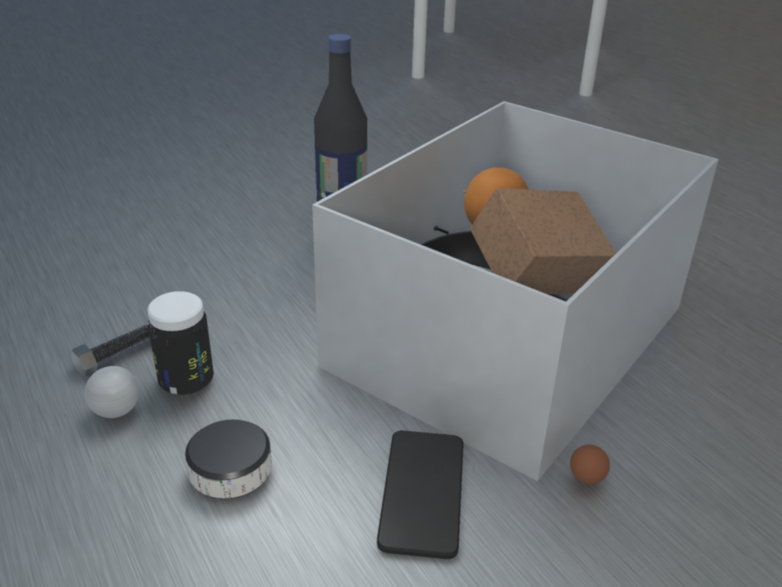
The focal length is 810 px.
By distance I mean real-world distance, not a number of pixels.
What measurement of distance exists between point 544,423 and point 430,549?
0.16 meters

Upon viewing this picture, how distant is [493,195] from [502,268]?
80mm

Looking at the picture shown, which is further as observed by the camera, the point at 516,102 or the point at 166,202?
the point at 516,102

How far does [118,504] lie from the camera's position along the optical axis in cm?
79.7

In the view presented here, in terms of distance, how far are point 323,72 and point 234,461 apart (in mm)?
1271

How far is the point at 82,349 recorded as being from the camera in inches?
37.37

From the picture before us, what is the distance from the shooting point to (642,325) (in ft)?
3.17

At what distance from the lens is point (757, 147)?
156.5 centimetres

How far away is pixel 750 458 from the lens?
869 millimetres

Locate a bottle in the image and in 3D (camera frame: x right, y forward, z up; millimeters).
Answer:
[339,125], at (-71, 1119, 232)

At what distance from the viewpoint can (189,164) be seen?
144.6cm

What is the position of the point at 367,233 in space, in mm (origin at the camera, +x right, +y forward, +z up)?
(-24, 827, 61)

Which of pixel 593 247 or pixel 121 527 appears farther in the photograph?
pixel 593 247

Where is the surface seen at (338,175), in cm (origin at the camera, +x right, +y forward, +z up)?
(-7.5, 115.8, 16.9)

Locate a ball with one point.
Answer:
[111,391]

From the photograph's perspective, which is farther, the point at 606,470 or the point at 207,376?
the point at 207,376

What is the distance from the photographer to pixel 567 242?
84.9 centimetres

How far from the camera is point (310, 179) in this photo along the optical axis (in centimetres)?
140.9

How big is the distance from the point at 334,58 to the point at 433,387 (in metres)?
0.49
